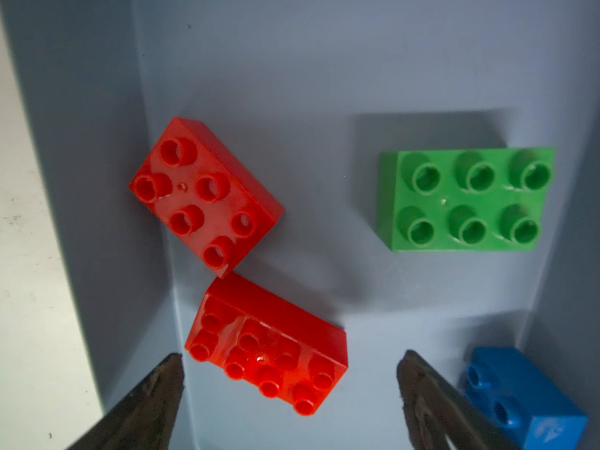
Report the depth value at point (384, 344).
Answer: The camera is 12.8 cm from point (384, 344).
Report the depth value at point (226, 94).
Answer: The camera is 9.8 cm from point (226, 94).
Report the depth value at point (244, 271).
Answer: The camera is 12.0 cm from point (244, 271).
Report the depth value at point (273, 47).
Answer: The camera is 9.3 cm from point (273, 47).
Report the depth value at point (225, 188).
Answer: The camera is 8.6 cm from point (225, 188).
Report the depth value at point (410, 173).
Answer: The camera is 8.0 cm from point (410, 173).
